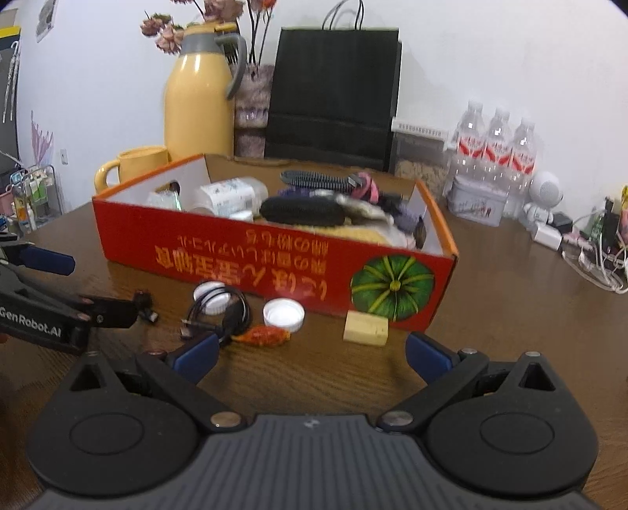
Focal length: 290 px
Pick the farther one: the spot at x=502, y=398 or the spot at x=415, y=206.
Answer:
The spot at x=415, y=206.
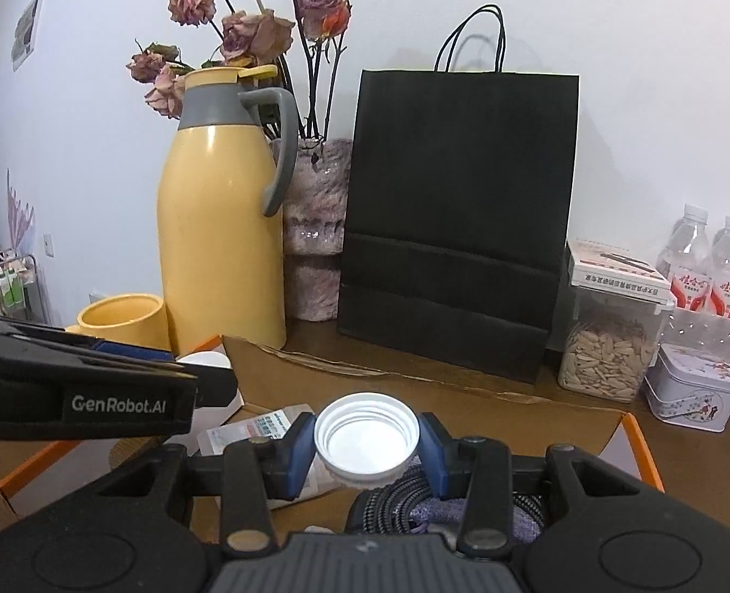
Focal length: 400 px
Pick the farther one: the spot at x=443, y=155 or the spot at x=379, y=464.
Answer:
The spot at x=443, y=155.
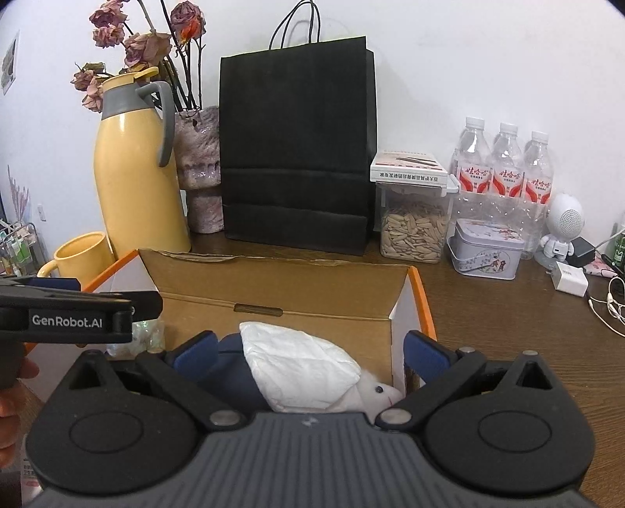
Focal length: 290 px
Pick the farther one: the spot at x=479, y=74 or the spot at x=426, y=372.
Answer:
The spot at x=479, y=74.
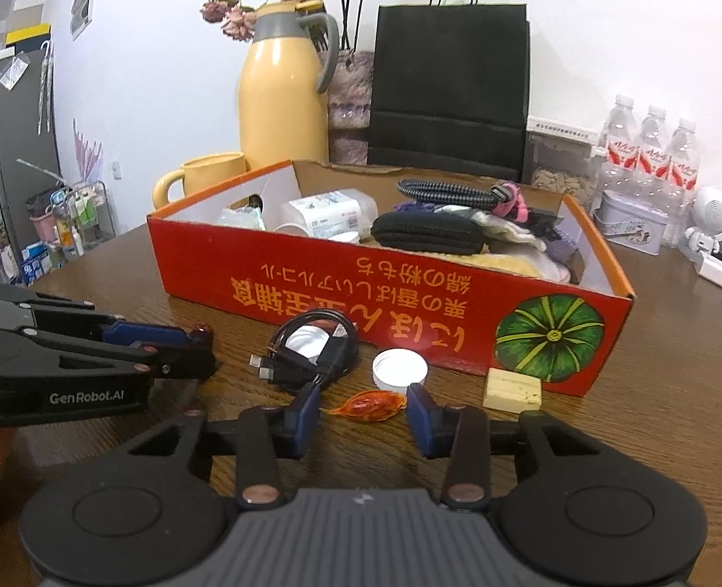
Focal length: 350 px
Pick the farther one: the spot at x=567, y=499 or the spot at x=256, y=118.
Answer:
The spot at x=256, y=118.
